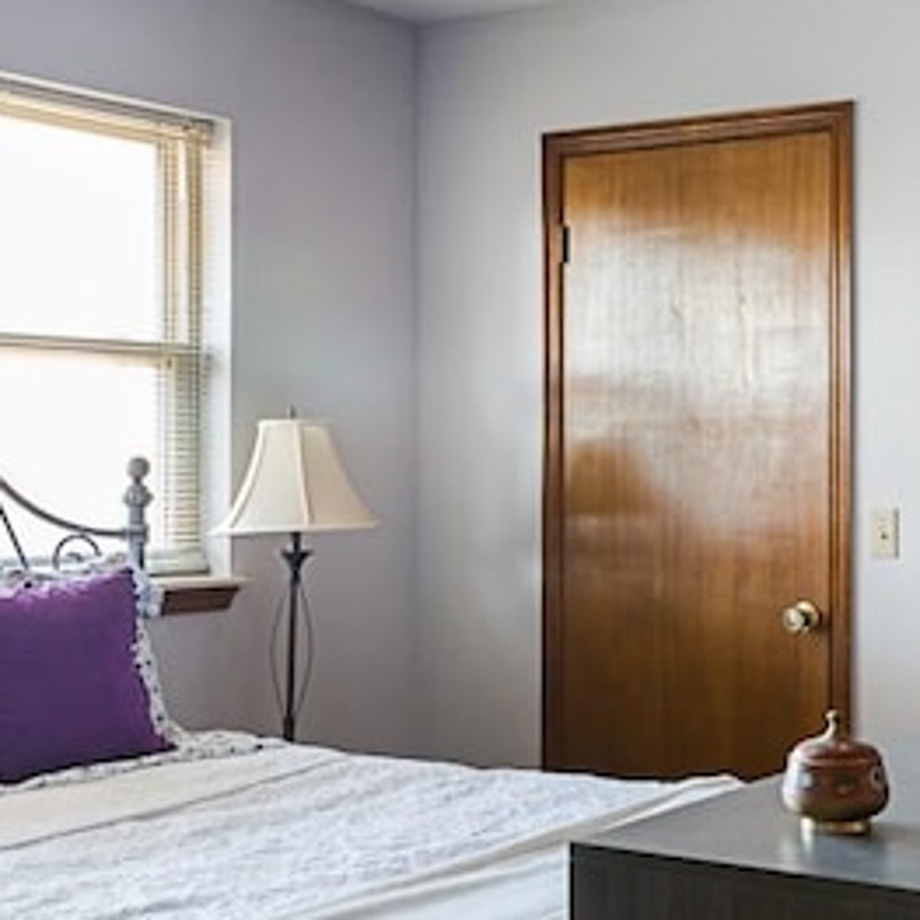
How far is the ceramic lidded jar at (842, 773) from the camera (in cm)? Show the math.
Edges: (796, 744), (878, 817)
True span ≈ 12.4 cm
Apparent span = √((878 - 796)² + (817 - 744)²) = 110 px
Focal length ≈ 1770 px
Depth = focal length × true span / apparent span = 1770 × 12.4 / 110 = 199.5 cm
